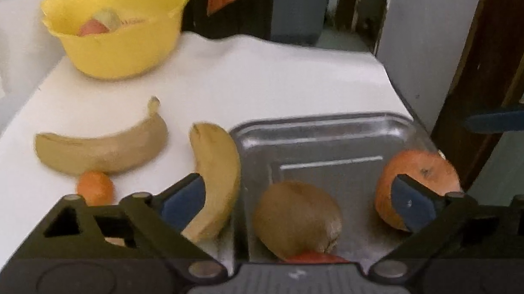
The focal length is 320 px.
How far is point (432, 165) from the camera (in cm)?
21.8
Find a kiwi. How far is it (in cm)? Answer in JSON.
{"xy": [296, 219], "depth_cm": 19.2}
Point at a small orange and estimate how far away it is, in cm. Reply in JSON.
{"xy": [94, 187], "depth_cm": 20.2}
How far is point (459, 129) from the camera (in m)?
0.914
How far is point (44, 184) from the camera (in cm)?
21.3
